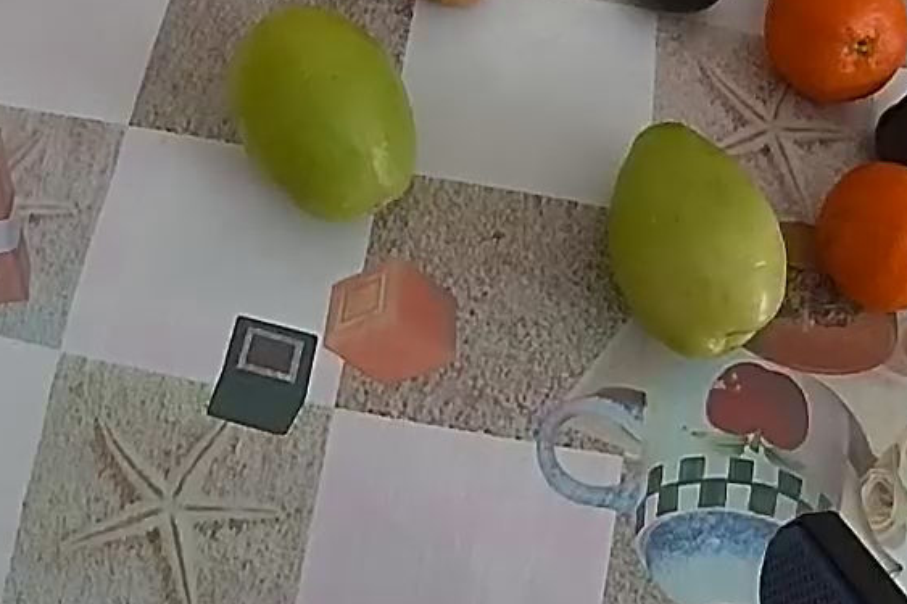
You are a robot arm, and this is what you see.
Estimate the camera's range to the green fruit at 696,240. 19.9 cm
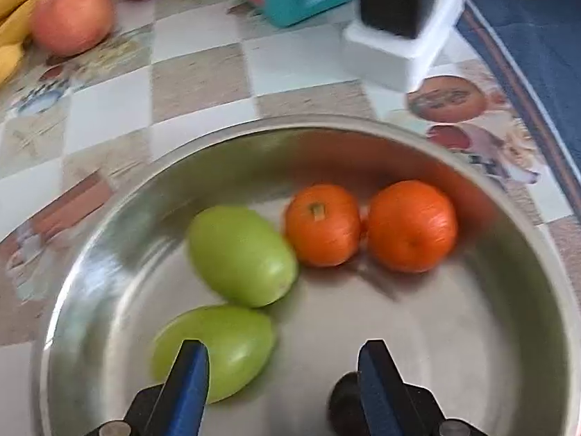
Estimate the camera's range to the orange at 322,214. 17.9 cm
